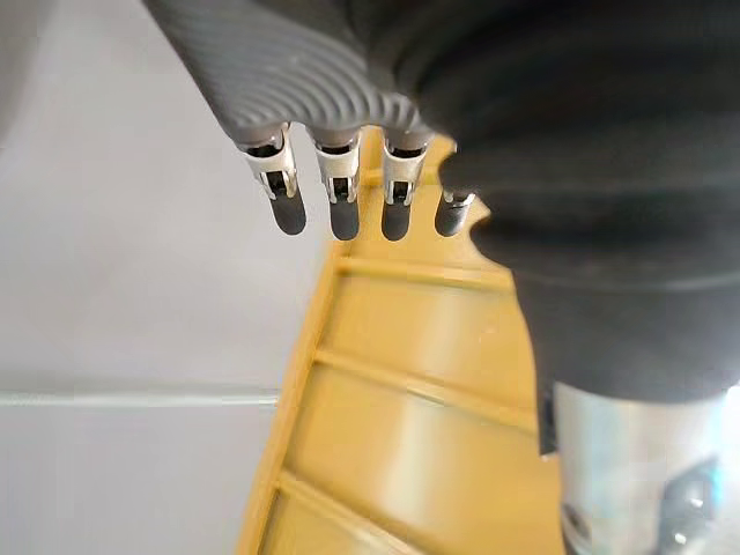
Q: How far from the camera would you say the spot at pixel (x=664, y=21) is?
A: 1.5 in
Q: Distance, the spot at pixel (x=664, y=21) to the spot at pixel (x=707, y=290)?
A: 1.3 in
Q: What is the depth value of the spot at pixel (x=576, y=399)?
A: 2.4 in
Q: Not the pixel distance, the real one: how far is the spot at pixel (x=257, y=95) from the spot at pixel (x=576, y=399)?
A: 3.4 in
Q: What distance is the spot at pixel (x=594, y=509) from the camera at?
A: 2.5 in
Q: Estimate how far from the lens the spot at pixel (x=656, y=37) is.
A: 1.5 in
